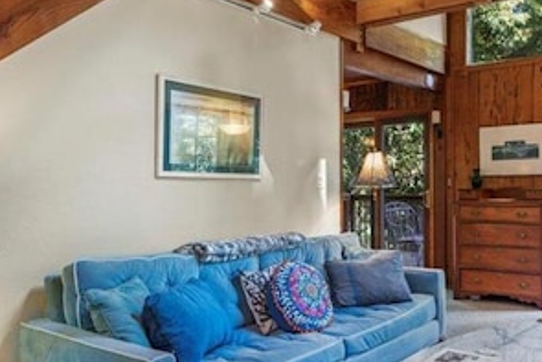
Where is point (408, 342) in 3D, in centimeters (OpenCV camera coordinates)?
(89, 103, 333)

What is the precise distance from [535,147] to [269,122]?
10.3 feet

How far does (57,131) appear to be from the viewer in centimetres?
301

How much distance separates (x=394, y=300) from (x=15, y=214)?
2191 mm

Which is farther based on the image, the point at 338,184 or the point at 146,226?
the point at 338,184

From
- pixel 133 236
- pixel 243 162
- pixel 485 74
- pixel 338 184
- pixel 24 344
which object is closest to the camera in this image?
pixel 24 344

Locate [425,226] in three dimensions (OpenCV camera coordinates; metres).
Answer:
(1.91, 0.57, 6.41)

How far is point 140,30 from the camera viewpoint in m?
3.34

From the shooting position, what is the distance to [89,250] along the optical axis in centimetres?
312

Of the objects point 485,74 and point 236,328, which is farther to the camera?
point 485,74

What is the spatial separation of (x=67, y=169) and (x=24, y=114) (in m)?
0.33

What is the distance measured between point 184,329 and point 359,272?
56.5 inches

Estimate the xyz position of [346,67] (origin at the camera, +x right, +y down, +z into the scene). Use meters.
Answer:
(0.72, -1.06, 4.99)

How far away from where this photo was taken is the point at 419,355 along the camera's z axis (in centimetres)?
243

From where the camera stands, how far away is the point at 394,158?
22.4ft

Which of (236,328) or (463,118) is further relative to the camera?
(463,118)

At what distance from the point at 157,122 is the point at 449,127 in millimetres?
3875

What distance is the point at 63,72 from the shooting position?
3031 mm

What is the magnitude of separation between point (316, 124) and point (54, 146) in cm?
211

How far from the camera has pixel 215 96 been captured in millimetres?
3706

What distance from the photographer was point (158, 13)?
343 cm

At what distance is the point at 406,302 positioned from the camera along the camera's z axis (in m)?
3.54

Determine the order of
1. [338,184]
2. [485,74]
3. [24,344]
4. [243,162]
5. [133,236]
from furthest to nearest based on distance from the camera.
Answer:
[485,74] → [338,184] → [243,162] → [133,236] → [24,344]
